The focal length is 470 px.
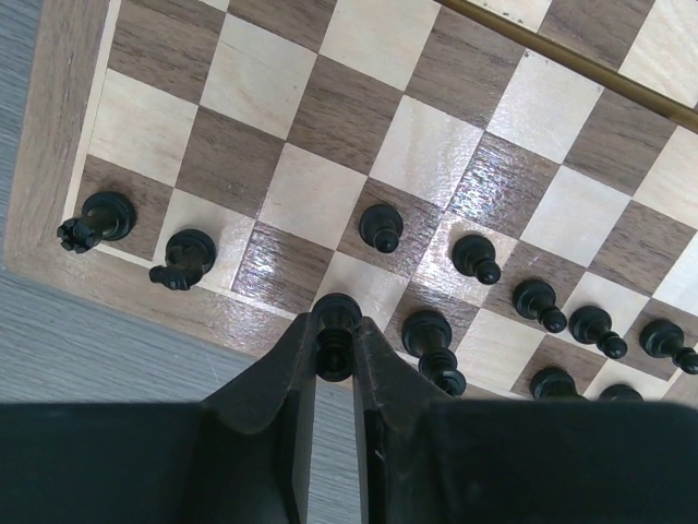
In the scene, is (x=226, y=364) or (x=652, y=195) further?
(x=226, y=364)

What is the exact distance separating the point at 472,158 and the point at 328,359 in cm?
8.5

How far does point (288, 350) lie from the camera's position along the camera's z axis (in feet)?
0.353

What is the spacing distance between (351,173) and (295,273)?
0.141 ft

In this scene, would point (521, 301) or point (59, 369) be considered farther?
point (59, 369)

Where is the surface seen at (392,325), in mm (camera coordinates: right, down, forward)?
(17, 25, 186)

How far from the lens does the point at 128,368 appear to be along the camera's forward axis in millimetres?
217

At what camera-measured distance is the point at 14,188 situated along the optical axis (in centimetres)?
16.2

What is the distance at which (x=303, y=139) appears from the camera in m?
0.160

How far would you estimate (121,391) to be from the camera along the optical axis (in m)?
0.221

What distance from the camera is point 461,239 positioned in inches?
6.84

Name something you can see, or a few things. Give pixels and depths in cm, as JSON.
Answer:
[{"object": "board", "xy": [491, 180], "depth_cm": 16.8}]

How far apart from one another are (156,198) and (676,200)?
0.615ft

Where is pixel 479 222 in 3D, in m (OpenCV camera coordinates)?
(0.047, -0.014, 0.173)

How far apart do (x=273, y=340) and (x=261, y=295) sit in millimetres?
20

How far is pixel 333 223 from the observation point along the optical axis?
17.1 centimetres

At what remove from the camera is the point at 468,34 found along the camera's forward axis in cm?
15.1

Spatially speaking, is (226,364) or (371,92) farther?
(226,364)
